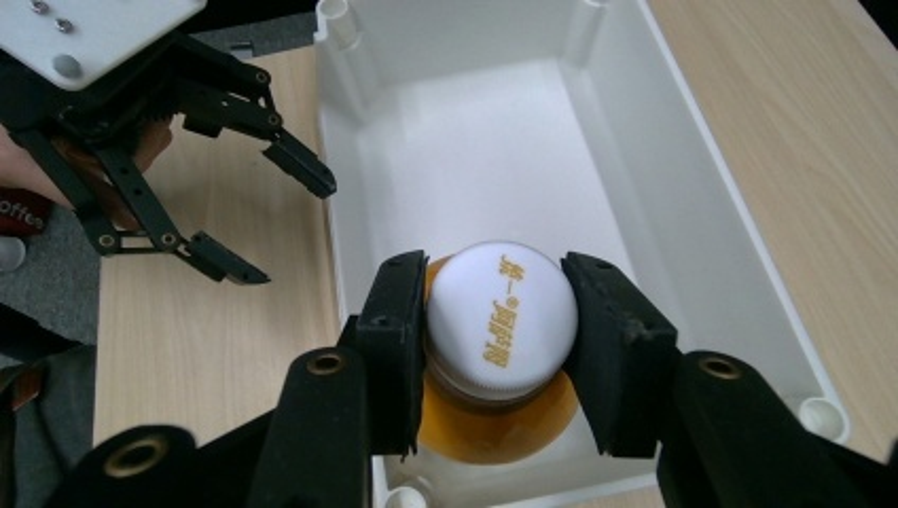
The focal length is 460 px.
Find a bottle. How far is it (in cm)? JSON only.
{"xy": [475, 314], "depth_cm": 8.5}
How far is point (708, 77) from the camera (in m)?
0.352
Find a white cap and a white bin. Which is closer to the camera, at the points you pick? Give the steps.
White cap: at (500, 303), depth ≈ 8.6 cm
White bin: at (515, 130), depth ≈ 33.8 cm
Depths: 8.6 < 33.8
Closer to the camera: white cap
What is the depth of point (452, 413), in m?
0.093
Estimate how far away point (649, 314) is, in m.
0.073
